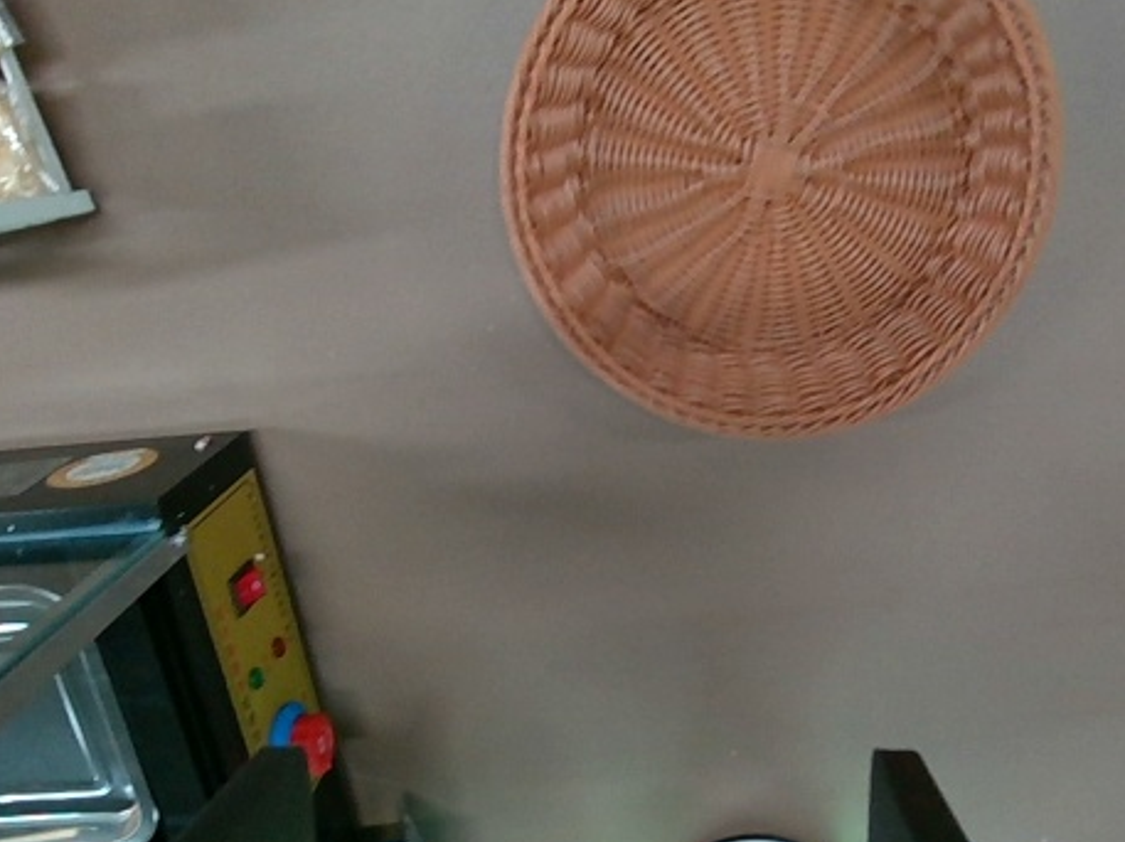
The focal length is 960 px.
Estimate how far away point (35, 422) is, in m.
0.631
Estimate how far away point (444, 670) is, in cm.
69.1
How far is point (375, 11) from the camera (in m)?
0.533
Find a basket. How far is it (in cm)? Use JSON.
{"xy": [786, 119], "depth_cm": 53.4}
